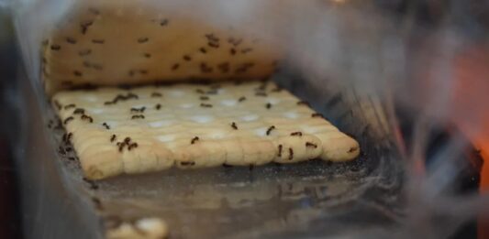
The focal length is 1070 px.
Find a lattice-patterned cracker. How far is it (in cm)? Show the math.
Position in the image: (194, 128)
Edge pixels: (64, 125), (356, 142)
Span in the image = sqrt((356 - 64)**2 + (142 - 125)**2) = 292 px
Real span ~ 5.7 cm
Depth = focal length * real span / span in the image = 1070 * 5.7 / 292 = 20.9 cm
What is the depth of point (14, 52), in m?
0.249
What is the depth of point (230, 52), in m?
0.235
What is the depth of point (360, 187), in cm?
19.6
